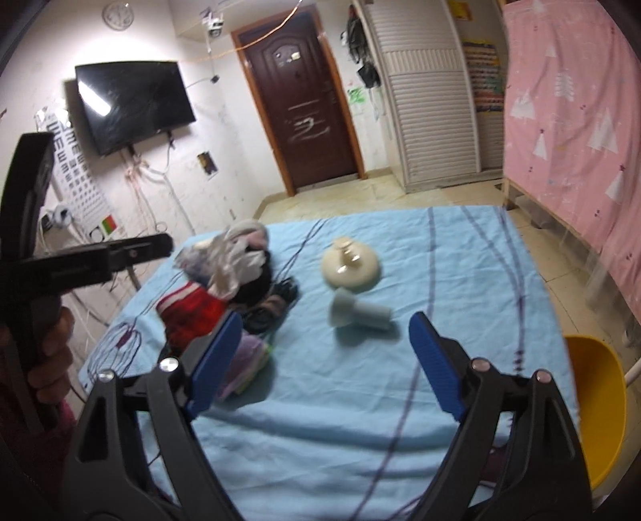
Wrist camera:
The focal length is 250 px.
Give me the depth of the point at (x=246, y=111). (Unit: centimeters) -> Looking through the camera, the point at (x=246, y=111) is about 217.0 cm away.
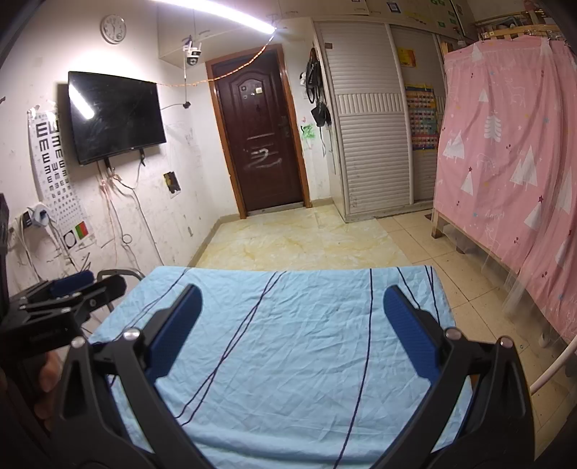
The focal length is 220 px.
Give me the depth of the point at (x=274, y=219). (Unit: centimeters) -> Looking through the camera, the point at (x=274, y=219) is about 256.0 cm away.
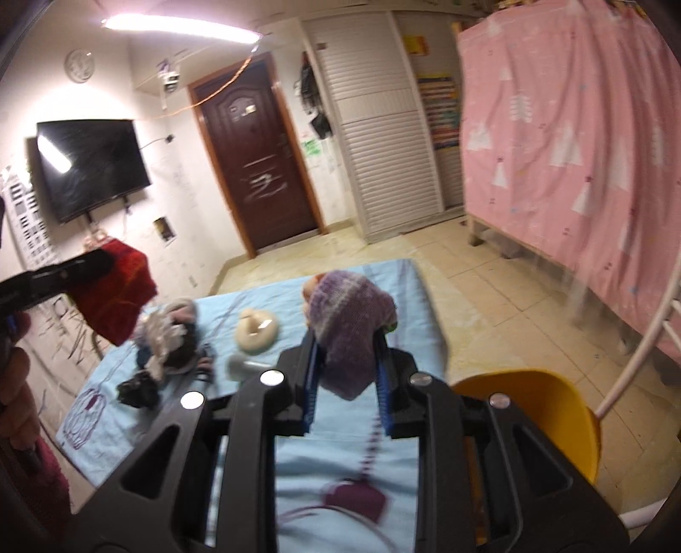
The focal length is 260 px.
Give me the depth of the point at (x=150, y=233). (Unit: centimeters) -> Looking through the camera, the point at (x=150, y=233) is about 143.2 cm away.
